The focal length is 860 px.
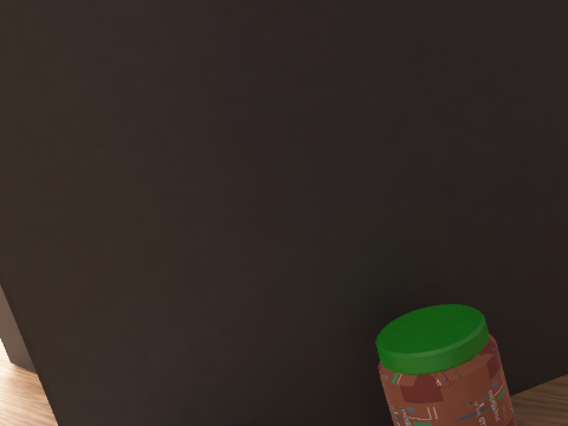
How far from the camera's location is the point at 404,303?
0.61 metres

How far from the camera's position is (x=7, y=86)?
527 millimetres

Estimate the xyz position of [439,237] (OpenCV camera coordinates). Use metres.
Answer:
(0.109, 0.017, 0.603)

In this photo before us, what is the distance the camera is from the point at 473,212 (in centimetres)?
60.4

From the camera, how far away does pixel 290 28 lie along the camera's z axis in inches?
21.82

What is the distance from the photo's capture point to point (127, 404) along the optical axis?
1.907ft

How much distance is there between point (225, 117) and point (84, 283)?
0.463 feet

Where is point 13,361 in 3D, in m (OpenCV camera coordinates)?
(-0.324, 0.178, 1.033)

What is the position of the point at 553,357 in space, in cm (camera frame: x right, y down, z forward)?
(20.2, 10.9, 64.0)

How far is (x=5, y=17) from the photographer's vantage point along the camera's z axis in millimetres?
519

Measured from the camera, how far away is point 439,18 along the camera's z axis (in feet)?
1.88

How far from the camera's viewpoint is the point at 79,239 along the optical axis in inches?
21.80

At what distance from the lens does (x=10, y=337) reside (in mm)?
1007
